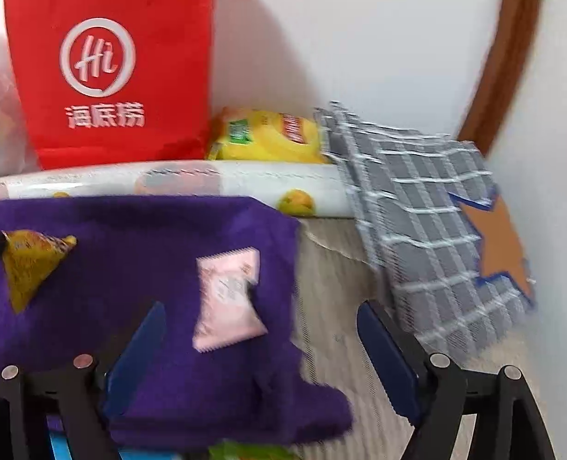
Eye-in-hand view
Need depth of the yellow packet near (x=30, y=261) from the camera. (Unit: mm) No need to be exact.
165 mm
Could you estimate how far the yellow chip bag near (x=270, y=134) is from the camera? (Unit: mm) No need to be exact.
330 mm
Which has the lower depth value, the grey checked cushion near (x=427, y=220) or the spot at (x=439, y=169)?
The grey checked cushion near (x=427, y=220)
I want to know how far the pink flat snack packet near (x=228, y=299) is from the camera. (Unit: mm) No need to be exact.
198 mm
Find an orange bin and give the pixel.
I don't see an orange bin.
